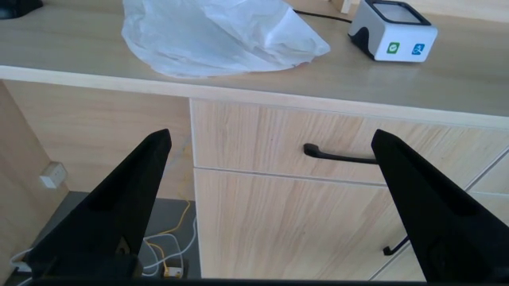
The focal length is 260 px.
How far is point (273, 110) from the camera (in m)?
0.317
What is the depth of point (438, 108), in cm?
32.0
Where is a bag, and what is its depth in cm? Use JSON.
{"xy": [215, 36], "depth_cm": 27.7}
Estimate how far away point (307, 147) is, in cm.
35.5
